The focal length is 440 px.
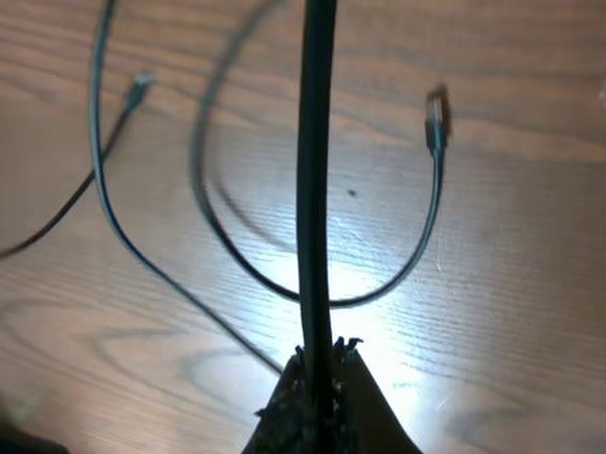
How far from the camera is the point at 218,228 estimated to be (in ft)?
1.107

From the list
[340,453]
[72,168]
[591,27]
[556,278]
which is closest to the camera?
[340,453]

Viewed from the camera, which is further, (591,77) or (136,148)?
(136,148)

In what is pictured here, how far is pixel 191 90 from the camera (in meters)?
0.307

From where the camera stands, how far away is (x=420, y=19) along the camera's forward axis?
0.255 meters

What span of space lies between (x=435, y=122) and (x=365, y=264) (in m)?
0.108

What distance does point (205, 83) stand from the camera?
0.992 feet

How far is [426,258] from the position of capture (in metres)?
0.301

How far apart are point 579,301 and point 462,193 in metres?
0.105

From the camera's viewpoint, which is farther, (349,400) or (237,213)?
(237,213)

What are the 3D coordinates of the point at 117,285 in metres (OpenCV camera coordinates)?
(-0.161, 0.051, 0.384)

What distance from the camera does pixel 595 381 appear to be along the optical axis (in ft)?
0.972

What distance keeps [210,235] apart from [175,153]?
0.066 m

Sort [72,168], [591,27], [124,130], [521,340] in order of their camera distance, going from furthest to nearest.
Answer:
[72,168], [124,130], [521,340], [591,27]

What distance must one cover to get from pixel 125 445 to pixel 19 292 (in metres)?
0.188

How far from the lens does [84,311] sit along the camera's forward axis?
15.94 inches

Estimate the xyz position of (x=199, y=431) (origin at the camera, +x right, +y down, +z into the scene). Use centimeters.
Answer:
(-9.8, 19.5, 41.8)

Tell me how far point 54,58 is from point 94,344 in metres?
0.252

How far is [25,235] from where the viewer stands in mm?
394

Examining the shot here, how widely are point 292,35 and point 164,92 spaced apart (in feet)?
0.331

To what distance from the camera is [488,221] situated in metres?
0.281

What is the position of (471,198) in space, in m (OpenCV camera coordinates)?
(0.108, -0.018, 0.280)

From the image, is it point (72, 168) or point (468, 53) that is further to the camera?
point (72, 168)
